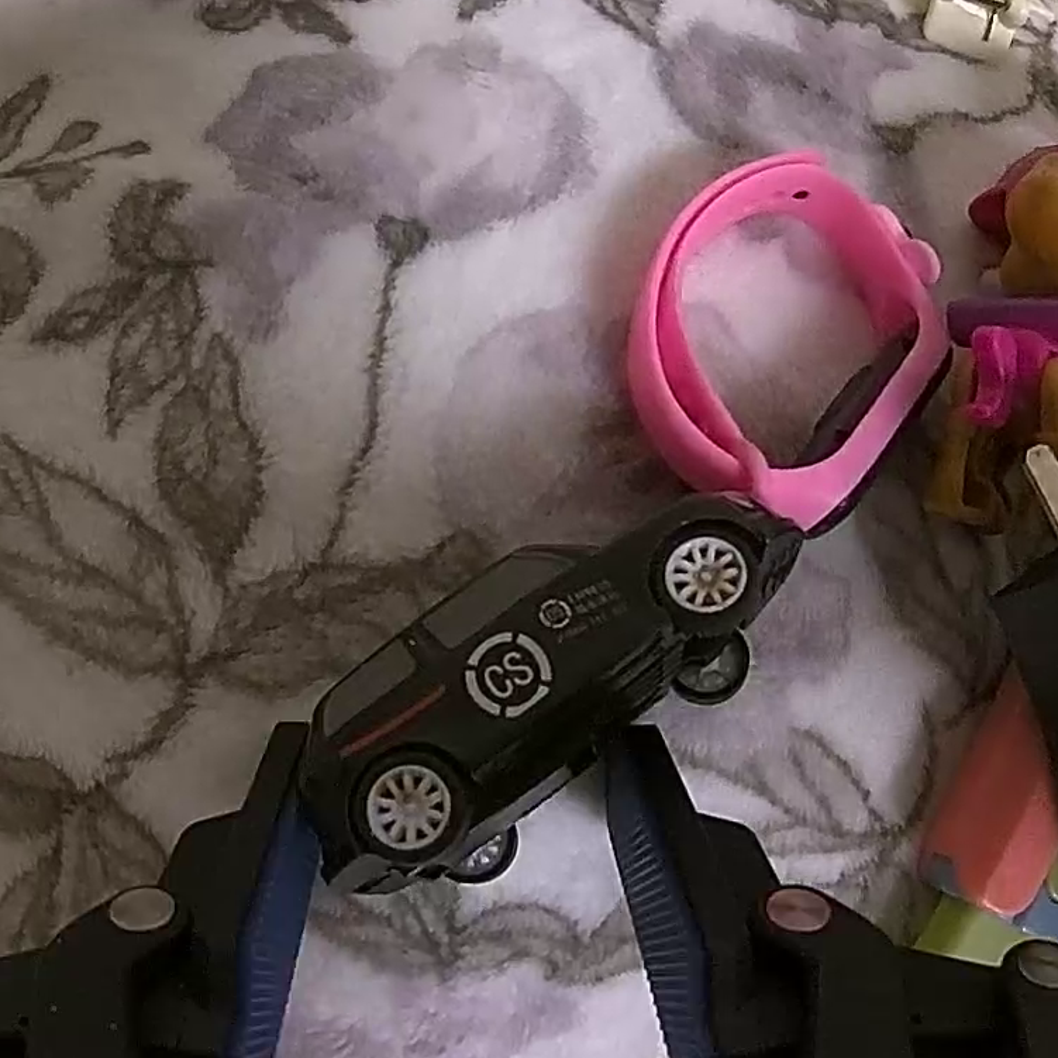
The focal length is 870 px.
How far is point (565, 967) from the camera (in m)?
0.119
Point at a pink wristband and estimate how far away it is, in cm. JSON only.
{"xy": [888, 268], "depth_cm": 12.9}
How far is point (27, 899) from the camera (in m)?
0.117
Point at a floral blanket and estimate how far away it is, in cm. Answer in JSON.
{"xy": [42, 204], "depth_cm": 13.6}
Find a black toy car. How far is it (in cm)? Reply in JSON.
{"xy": [474, 713], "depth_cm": 9.9}
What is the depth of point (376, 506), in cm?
13.0
